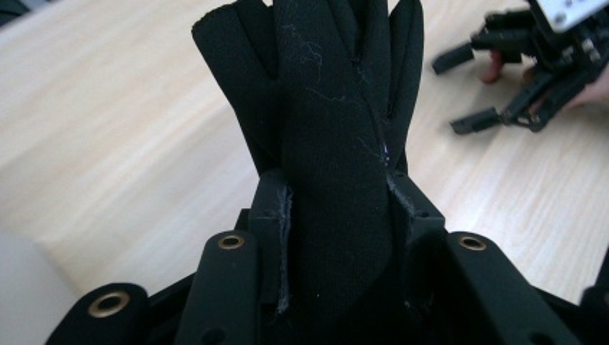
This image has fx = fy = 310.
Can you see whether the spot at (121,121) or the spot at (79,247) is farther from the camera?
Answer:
The spot at (121,121).
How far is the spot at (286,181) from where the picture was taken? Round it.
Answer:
4 in.
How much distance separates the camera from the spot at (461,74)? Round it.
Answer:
14 in.
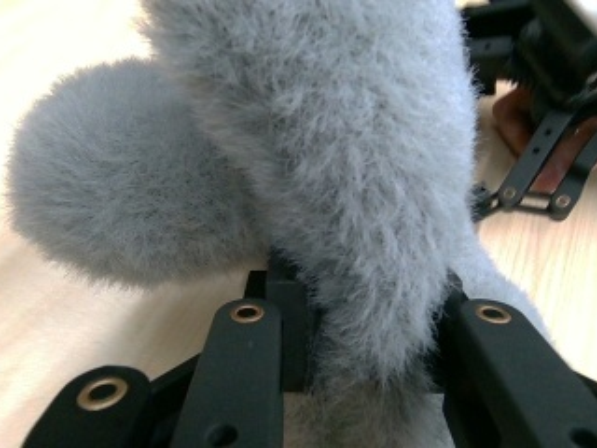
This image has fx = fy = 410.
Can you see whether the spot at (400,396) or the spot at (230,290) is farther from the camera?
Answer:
The spot at (230,290).
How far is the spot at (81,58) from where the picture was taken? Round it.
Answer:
9 in.
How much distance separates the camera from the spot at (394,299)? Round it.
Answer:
3 in.
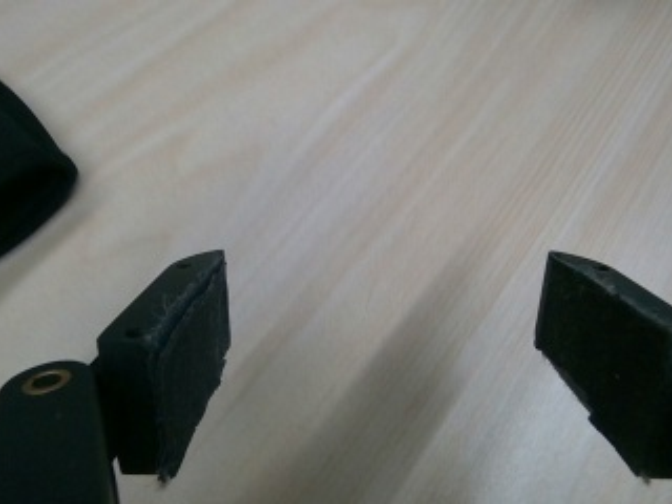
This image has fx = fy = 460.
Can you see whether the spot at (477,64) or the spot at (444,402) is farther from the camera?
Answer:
The spot at (477,64).
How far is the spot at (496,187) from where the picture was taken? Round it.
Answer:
6 in.
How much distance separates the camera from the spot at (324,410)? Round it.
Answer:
5 in.
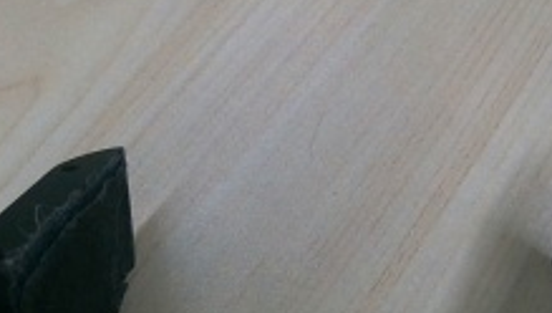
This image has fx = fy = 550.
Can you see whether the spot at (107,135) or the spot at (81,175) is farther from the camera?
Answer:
The spot at (107,135).
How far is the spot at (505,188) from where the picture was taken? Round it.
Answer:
4 in.
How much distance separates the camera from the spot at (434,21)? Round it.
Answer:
5 in.
